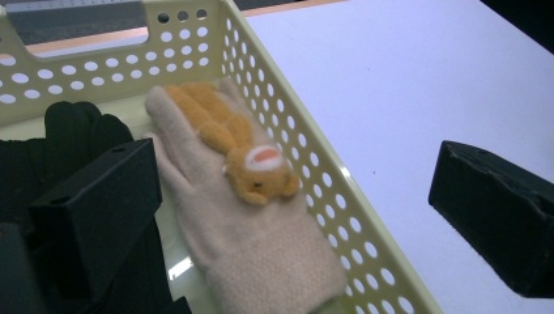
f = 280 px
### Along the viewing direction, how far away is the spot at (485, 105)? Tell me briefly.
That's 36.0 centimeters.

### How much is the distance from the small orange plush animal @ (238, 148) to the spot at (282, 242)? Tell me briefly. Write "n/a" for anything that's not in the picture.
I get 6.6 centimeters.

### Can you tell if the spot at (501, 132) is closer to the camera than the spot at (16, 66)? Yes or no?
No

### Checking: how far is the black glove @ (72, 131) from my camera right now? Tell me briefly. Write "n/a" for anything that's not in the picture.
I'd say 19.0 centimeters.

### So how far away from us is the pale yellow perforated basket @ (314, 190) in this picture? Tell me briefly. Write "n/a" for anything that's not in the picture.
Roughly 18.5 centimeters from the viewpoint.

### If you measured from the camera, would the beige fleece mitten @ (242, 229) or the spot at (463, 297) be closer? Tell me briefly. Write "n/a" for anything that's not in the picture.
Should be the beige fleece mitten @ (242, 229).

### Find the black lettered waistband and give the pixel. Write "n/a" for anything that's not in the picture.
n/a

